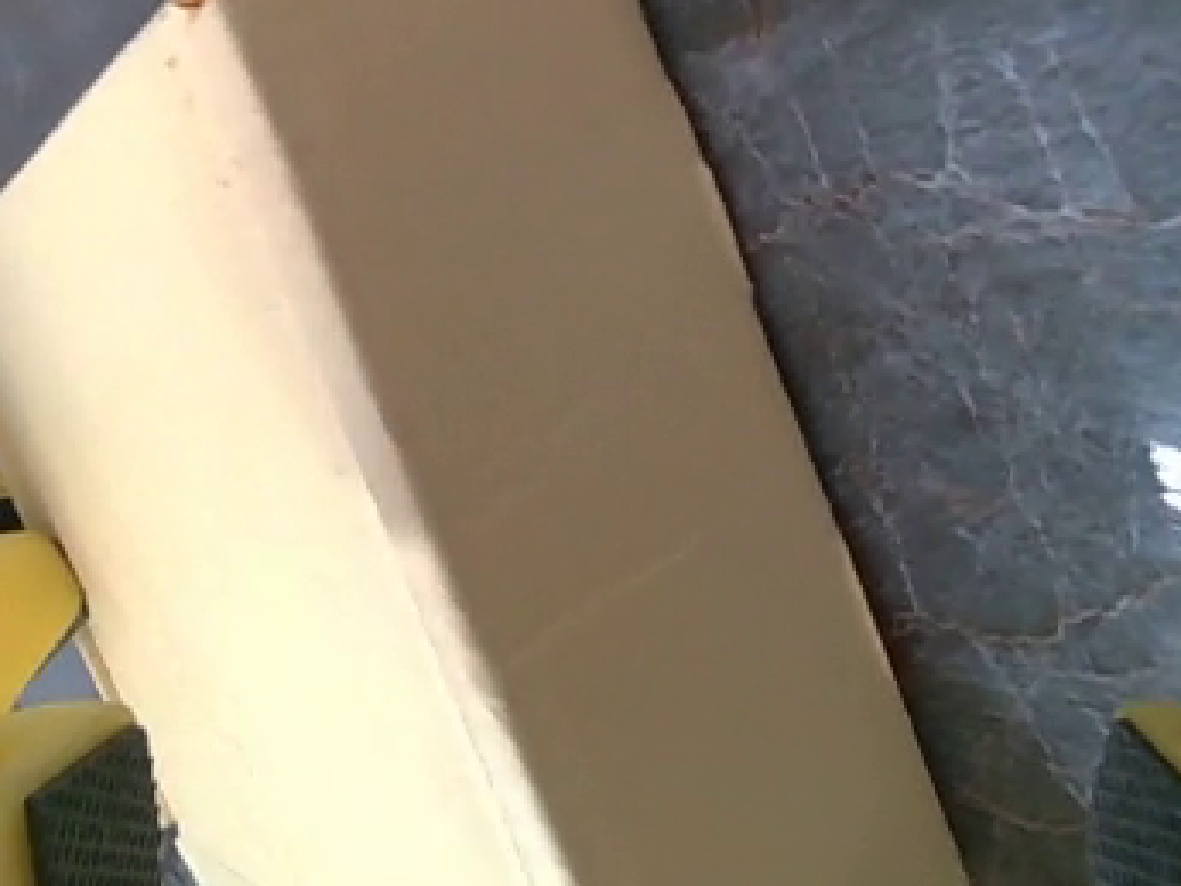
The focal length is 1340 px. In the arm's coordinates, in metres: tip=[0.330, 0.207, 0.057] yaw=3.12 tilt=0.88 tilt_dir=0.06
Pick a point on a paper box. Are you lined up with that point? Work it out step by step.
Paper box: pixel (436, 480)
Going straight down, the gripper lands at: (972, 523)
Offset right in the image ≈ -0.023 m
Offset up in the image ≈ 0.010 m
Image right, in the arm's axes = (cos(yaw), sin(yaw)) = (cos(3.12), sin(3.12)) = (-1.000, 0.022)
Image up, in the arm's axes = (-sin(yaw), cos(yaw)) = (-0.022, -1.000)
Move = offset right · image right + offset up · image up = -0.023 · (-1.000, 0.022) + 0.010 · (-0.022, -1.000) = (0.023, -0.011) m
Goal = tip + move = (0.330, 0.207) + (0.023, -0.011) = (0.353, 0.196) m
Distance to move = √(0.023² + (-0.011)²) = 0.025 m
Lined up (within 0.02 m)? 0.025 ≥ 0.02, so no
